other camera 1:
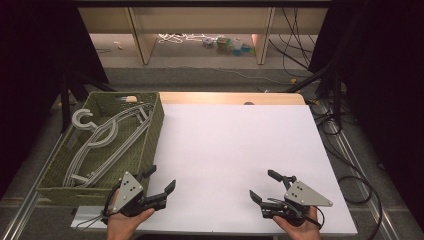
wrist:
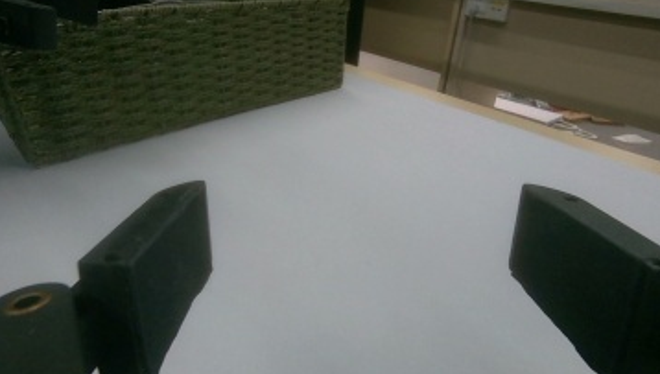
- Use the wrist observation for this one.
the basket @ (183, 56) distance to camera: 0.38 m
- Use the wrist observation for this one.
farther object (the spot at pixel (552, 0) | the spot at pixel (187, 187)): the spot at pixel (552, 0)
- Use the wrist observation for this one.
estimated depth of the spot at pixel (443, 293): 0.24 m
